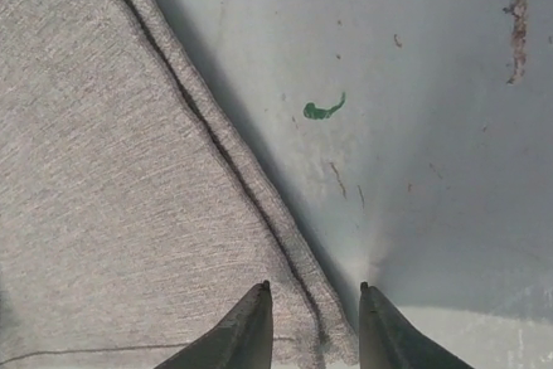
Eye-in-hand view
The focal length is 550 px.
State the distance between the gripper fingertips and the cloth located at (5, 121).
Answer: 12.7 centimetres
